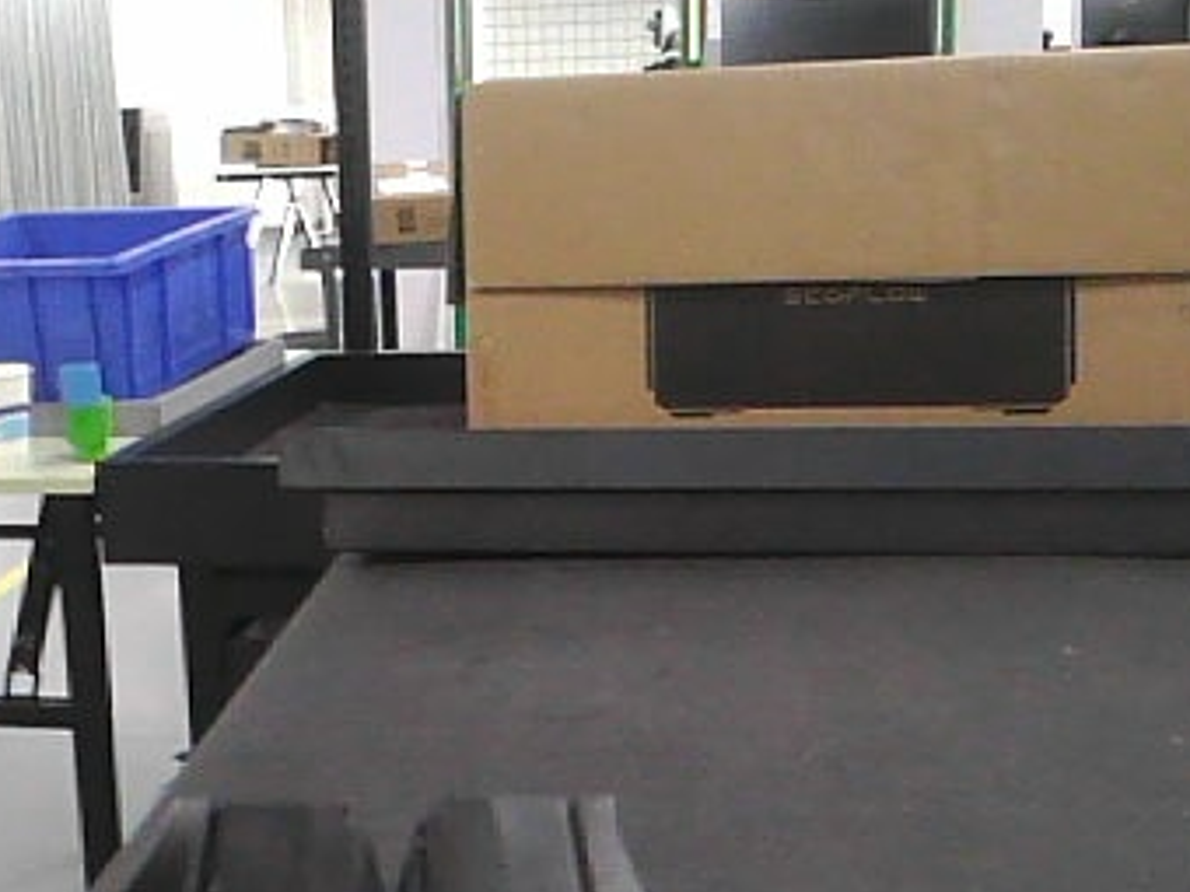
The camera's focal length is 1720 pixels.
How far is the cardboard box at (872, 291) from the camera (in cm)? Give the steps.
True span ≈ 22.4 cm
Opposite edges: (871, 63), (873, 420)
Span in the image = √((873 - 871)² + (420 - 63)²) = 357 px
Depth = focal length · true span / span in the image = 1720 · 22.4 / 357 = 107.9 cm
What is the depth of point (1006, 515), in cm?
107.7
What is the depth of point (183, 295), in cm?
215.2
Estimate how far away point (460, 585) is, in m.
1.089
